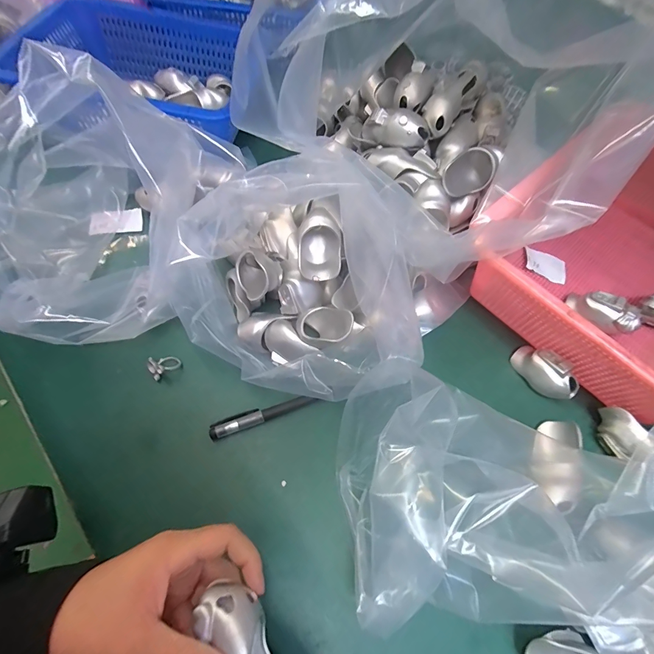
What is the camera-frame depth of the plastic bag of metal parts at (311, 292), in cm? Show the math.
Edges: (171, 276), (409, 276)
Physical span parallel to the image plane ≈ 19.8 cm
Span in pixels = 409 - 171 = 238 px
Focal length ≈ 350 px
Depth = focal length · physical span / span in pixels = 350 · 19.8 / 238 = 29.1 cm
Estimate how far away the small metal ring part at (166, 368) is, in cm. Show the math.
Edges: (146, 366), (182, 366)
Physical span parallel to the image plane ≈ 3.1 cm
Span in pixels = 182 - 146 = 36 px
Depth = focal length · physical span / span in pixels = 350 · 3.1 / 36 = 30.1 cm
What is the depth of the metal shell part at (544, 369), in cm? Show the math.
Edges: (514, 351), (574, 397)
Physical span parallel to the image plane ≈ 7.0 cm
Span in pixels = √((574 - 514)² + (397 - 351)²) = 76 px
Depth = focal length · physical span / span in pixels = 350 · 7.0 / 76 = 32.2 cm
